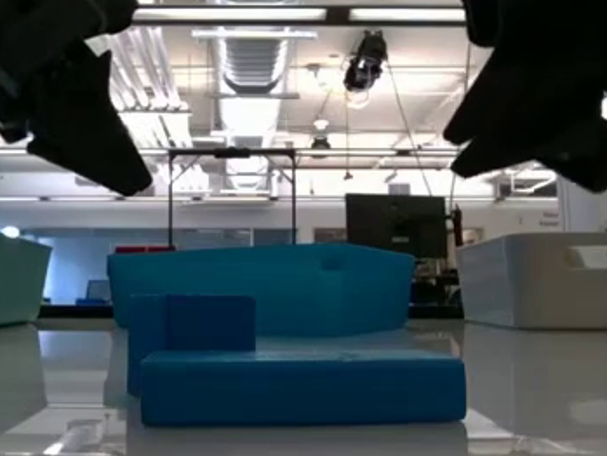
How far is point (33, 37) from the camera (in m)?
0.257
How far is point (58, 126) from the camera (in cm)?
30.9
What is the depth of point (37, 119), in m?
0.297
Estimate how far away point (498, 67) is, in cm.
28.7
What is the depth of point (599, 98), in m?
0.311
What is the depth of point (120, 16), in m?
0.369
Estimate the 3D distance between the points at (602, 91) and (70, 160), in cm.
31.7
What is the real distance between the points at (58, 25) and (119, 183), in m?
0.136
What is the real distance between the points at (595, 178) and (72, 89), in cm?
30.9
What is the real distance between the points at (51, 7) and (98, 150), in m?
0.086
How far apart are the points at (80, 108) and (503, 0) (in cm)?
23.2
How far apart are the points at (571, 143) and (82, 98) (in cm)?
27.0
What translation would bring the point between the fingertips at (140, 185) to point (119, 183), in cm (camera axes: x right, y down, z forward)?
-1.7, -0.2, 1.5
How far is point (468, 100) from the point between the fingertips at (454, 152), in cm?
2.8
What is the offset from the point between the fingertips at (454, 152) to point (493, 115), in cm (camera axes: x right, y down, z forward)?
1.1, -1.5, -2.1
